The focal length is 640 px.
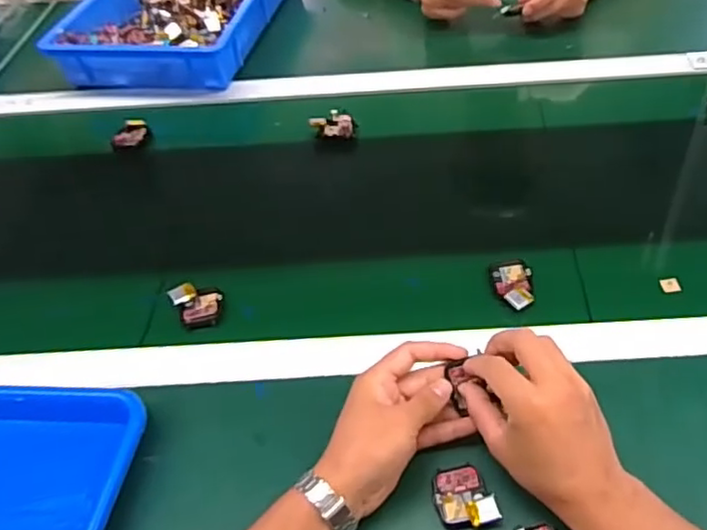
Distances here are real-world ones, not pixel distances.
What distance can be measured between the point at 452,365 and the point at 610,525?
15.8 cm

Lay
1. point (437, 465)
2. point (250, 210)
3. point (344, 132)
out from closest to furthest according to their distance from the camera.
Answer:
1. point (437, 465)
2. point (344, 132)
3. point (250, 210)

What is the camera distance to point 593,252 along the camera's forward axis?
1.961 ft

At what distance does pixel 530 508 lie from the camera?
0.431 meters

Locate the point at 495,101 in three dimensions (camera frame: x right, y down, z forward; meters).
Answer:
(0.284, -0.322, 1.260)

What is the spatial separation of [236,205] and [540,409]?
1105 millimetres

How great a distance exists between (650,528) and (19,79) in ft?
3.360

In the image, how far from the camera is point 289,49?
3.453ft

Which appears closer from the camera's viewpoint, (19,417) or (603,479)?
(603,479)

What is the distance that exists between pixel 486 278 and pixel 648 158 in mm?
716

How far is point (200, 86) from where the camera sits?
2.883ft

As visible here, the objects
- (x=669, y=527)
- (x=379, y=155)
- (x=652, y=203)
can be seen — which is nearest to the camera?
(x=669, y=527)

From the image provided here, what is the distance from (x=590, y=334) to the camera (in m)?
0.531

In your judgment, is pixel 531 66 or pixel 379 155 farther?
pixel 379 155

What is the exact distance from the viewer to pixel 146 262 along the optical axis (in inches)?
53.98

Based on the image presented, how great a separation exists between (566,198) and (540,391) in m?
0.892

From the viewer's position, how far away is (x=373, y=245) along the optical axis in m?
1.335

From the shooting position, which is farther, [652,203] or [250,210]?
[250,210]

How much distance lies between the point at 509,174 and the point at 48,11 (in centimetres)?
80.3

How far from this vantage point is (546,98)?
1234 mm

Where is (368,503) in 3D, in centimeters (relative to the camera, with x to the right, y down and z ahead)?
(1.1, 16.4, 42.9)

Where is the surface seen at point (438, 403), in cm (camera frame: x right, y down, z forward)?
(6.3, 10.2, 45.8)

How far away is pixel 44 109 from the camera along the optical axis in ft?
2.963
